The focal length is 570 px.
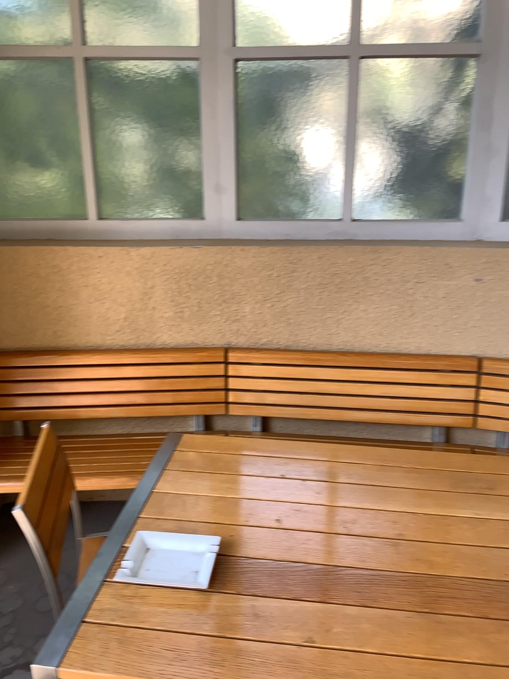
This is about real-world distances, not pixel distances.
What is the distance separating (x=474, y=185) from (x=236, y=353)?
1227 millimetres

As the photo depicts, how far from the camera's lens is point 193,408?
256cm

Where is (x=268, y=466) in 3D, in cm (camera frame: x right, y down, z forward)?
(4, 39, 165)

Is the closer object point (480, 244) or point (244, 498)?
point (244, 498)

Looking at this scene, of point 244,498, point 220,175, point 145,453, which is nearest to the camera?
point 244,498

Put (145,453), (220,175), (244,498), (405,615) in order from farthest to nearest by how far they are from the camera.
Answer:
(220,175) → (145,453) → (244,498) → (405,615)

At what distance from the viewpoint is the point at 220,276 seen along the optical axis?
245cm

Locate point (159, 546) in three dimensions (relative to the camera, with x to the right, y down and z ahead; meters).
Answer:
(-0.21, 0.49, 1.28)

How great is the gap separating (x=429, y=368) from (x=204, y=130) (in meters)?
1.40

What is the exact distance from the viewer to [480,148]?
232cm

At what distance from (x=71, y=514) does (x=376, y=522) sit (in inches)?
65.5

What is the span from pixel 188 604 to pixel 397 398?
153cm

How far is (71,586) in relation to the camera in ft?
7.02

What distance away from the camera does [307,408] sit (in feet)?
8.27

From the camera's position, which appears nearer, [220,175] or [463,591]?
[463,591]

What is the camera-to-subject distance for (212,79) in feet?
7.76

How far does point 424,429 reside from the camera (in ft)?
8.15

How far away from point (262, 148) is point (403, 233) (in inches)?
28.2

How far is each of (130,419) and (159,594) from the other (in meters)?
1.46

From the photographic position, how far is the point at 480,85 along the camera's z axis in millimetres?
2281

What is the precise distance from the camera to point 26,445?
246 centimetres

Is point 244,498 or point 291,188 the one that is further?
point 291,188

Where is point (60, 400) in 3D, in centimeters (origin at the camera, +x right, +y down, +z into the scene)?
(-86, 31, 252)
